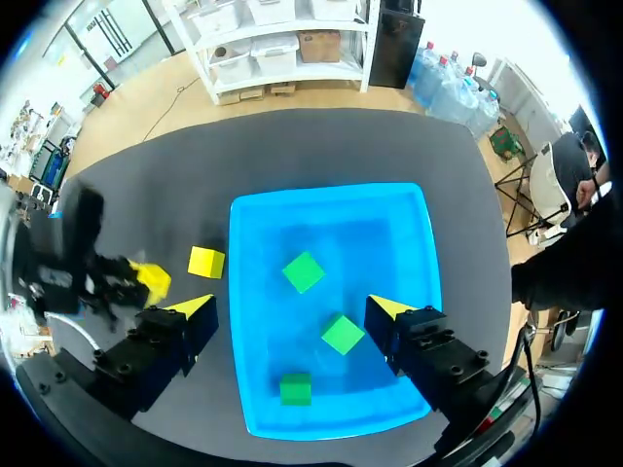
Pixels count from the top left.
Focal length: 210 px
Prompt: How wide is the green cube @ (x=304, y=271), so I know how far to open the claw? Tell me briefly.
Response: Around 2.9 centimeters across.

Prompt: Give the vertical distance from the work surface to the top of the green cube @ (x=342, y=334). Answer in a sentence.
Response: Its top is 4.0 centimeters up.

